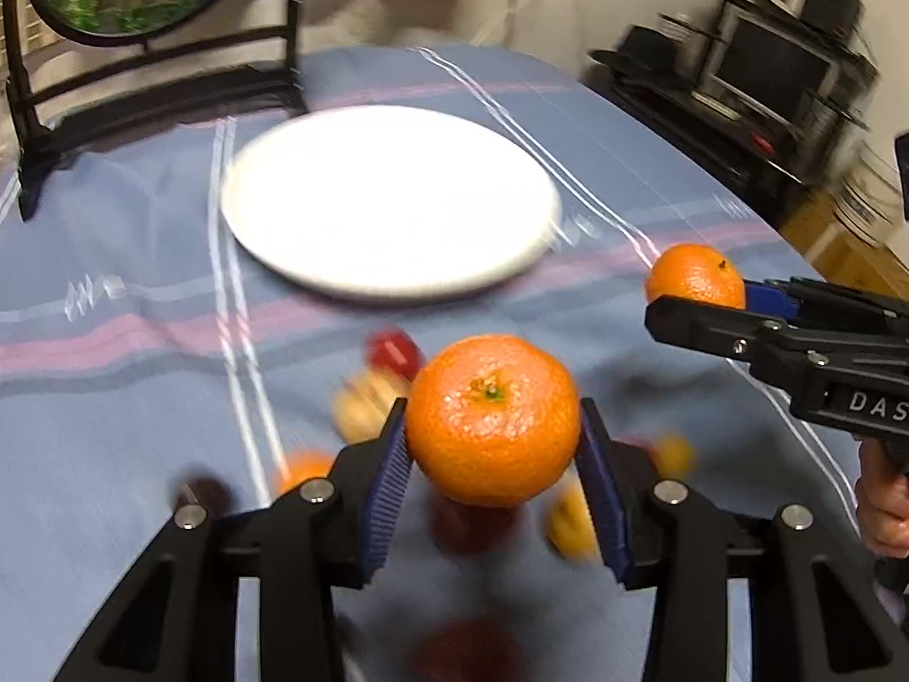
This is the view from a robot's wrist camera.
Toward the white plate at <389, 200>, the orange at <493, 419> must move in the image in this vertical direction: up.
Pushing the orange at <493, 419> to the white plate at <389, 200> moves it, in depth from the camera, farther
